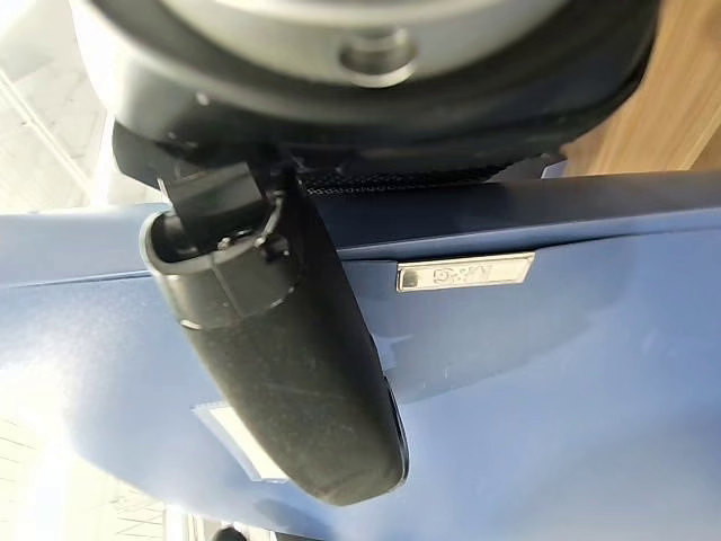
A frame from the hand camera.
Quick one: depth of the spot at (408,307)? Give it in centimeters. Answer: Roughly 9 centimeters
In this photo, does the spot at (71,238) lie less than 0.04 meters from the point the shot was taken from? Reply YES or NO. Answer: NO
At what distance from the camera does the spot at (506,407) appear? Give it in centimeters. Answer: Roughly 12 centimeters
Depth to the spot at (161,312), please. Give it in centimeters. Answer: Roughly 9 centimeters
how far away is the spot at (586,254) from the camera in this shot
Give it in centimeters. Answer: Roughly 8 centimeters
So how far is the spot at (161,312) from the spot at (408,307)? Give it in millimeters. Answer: Roughly 67 millimeters
